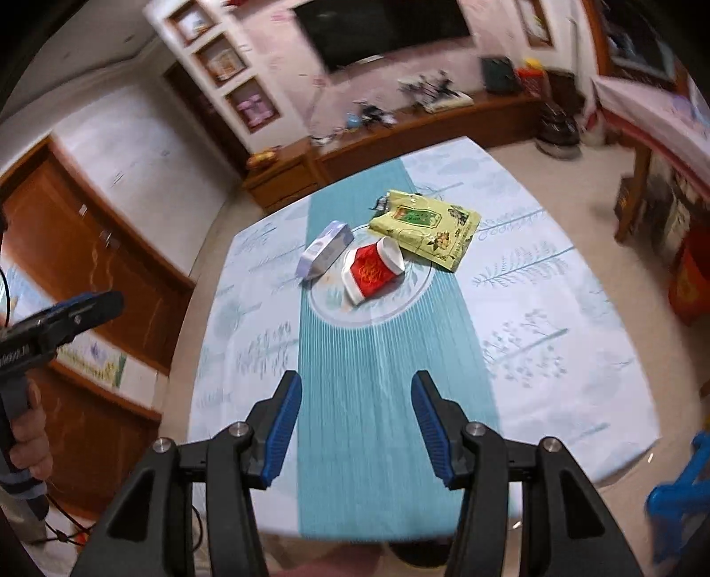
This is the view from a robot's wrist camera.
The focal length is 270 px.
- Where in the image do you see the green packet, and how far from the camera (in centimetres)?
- <426, 227>, 35.3 centimeters
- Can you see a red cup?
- yes
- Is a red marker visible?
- no
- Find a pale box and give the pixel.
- <326, 253>
